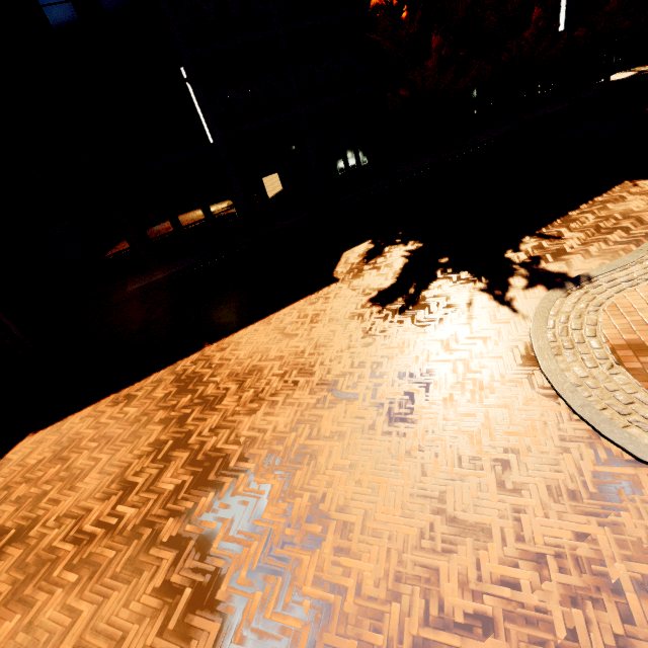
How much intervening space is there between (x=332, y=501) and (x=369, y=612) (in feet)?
3.72

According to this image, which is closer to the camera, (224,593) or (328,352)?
(224,593)

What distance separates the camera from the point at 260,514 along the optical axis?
413 centimetres

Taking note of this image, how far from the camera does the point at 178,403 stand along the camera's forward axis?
648 centimetres

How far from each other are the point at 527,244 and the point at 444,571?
7.48 metres

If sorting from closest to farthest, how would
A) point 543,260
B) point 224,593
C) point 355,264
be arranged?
point 224,593
point 543,260
point 355,264

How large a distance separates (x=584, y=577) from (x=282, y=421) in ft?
12.8

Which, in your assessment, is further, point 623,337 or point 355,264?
point 355,264

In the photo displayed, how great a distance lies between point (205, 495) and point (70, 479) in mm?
2852

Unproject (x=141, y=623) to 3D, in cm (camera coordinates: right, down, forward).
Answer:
(-197, 323, 350)

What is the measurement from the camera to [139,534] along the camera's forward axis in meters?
4.37

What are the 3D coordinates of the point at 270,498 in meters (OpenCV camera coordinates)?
(-0.70, 2.30, 4.27)

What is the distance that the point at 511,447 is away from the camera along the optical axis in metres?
3.98

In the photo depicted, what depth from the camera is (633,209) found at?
7.95m

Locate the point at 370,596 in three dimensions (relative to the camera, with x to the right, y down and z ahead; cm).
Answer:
(45, 266, 316)

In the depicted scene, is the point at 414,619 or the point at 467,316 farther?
the point at 467,316

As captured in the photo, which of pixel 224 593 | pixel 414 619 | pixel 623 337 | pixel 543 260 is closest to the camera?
pixel 414 619

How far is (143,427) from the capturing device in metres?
6.16

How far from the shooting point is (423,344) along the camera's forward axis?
594 centimetres

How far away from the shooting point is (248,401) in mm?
5961

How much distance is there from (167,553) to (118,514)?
1.22m

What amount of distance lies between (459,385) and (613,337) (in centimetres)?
242

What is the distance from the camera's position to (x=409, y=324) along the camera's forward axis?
656 cm
